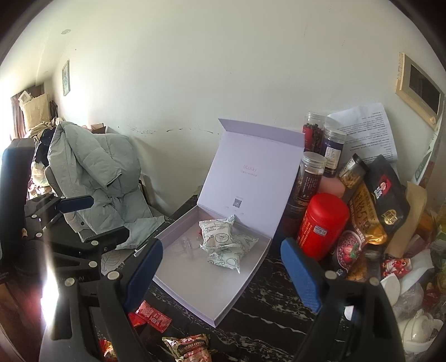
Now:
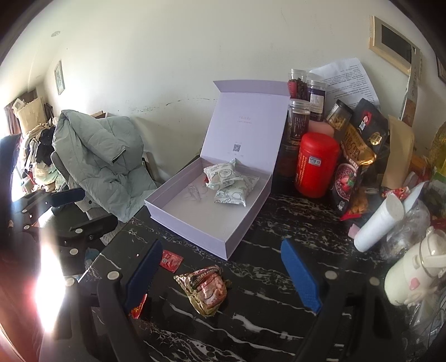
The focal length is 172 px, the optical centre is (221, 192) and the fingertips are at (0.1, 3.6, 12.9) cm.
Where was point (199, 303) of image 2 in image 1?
out of view
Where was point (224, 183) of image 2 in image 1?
[220, 248]
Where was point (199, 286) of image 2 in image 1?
[186, 353]
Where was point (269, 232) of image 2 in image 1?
[261, 301]
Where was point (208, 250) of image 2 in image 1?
[197, 315]
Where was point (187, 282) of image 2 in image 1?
[174, 348]
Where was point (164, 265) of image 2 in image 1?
[153, 325]
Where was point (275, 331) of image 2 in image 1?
out of view
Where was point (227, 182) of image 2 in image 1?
[222, 247]
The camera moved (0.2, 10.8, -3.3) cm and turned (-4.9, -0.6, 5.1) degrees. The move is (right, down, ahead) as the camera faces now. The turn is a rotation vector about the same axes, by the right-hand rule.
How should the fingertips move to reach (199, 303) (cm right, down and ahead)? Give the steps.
Match in image 1: out of view, so can't triangulate
Depth by eye ~ 22.0 cm
Right of the camera ~ -3.4 cm
Down from the camera ~ 16.8 cm
From the fingertips = (right, down, depth) - fingertips = (-3.4, 16.8, 22.0) - (0.1, 3.6, 12.9) = (-3.5, 13.2, 9.1) cm
Is that point where the fingertips would close? no
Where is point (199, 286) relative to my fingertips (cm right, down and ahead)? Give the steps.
Match in image 1: (186, 353)
Lens distortion: too large to triangulate
Depth by eye ~ 24.0 cm
Right of the camera ~ -3.5 cm
Down from the camera ~ 14.8 cm
From the fingertips = (right, down, depth) - fingertips = (-3.5, 14.8, 24.0) - (0.1, 3.6, 12.9) = (-3.6, 11.2, 11.1) cm
Is that point where the fingertips would close? no
